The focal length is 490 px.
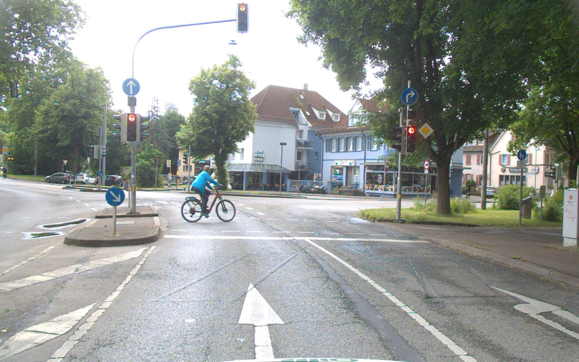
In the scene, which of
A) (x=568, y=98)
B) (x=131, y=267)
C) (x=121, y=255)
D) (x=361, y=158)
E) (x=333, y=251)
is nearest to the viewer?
(x=131, y=267)

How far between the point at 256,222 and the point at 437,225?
22.3 feet

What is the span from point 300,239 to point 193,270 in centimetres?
436

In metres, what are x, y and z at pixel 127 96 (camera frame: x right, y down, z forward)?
(-6.27, -2.92, 18.28)

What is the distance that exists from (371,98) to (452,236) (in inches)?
451

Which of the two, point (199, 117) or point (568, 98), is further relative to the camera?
point (199, 117)

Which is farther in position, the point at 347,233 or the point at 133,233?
the point at 347,233

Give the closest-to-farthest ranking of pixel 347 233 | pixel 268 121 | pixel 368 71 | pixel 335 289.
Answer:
pixel 335 289 → pixel 347 233 → pixel 368 71 → pixel 268 121

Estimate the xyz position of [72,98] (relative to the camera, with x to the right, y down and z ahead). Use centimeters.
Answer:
(-3356, -1145, 7358)

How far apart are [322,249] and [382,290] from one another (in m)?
3.78

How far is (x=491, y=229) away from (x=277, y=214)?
8.07m

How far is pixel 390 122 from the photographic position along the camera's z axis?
71.9ft

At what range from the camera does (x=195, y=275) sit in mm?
7525

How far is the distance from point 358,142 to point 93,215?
4224 centimetres

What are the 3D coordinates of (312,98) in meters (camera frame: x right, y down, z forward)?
(2.81, -11.48, 73.73)

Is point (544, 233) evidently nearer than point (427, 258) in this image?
No

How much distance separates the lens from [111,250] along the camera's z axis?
9.78 m

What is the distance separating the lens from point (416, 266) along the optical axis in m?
8.79

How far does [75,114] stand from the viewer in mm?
72118

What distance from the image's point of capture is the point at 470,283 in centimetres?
740

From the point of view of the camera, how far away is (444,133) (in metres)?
21.3

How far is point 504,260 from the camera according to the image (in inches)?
371

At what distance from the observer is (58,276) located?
729 centimetres
